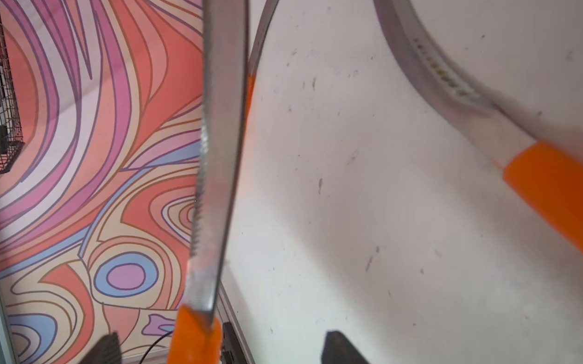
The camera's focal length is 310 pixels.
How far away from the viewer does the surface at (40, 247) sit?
About 46.3 cm from the camera.
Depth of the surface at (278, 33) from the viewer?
It's 25.4 cm away.
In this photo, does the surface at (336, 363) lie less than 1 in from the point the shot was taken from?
no
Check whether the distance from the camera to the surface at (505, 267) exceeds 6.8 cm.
yes
